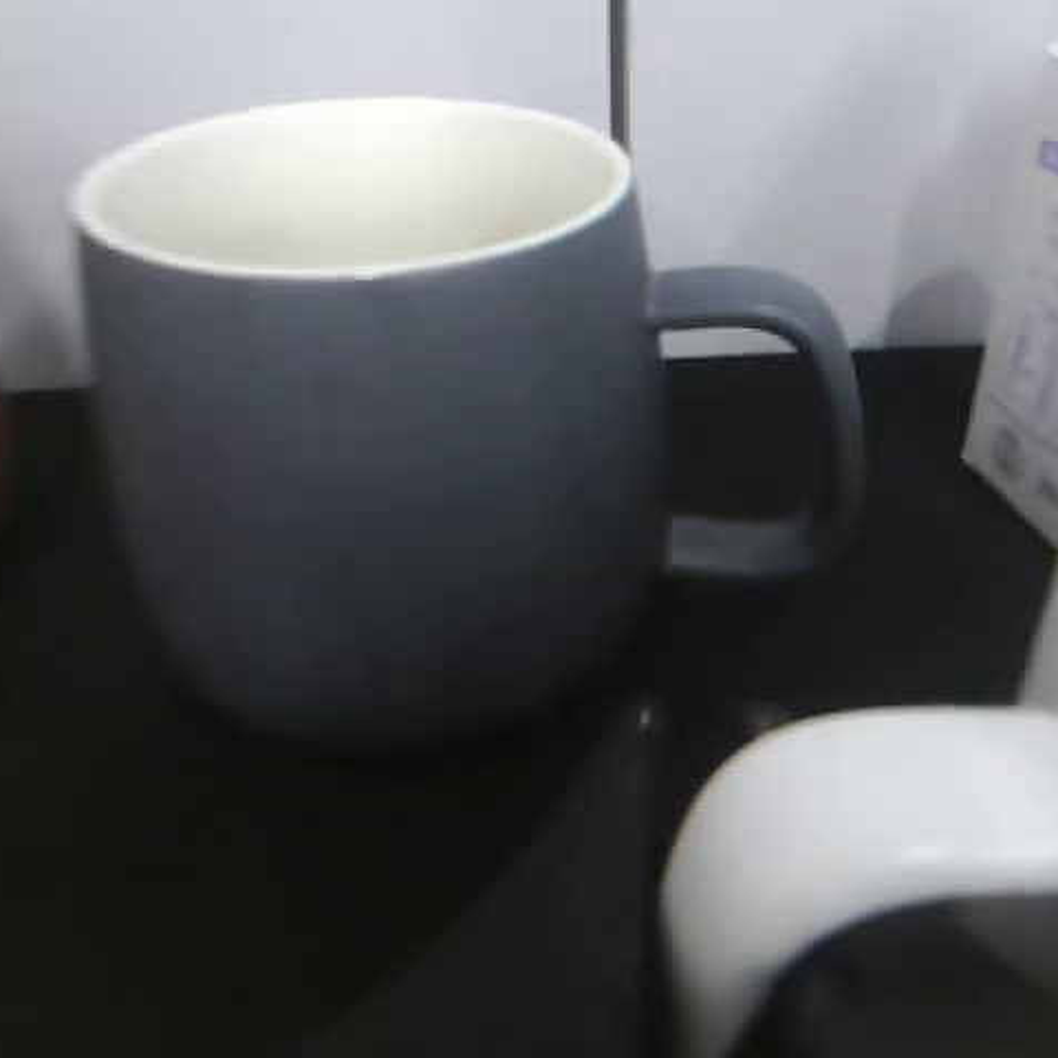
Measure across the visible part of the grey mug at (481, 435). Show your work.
Real span ≈ 10.9 cm
Endpoints: (437, 99), (519, 713)
Span in the image = √((519 − 437)² + (713 − 99)²) = 619 px
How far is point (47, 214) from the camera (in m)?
0.25
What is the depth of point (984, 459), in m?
0.25
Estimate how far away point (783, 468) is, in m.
0.25
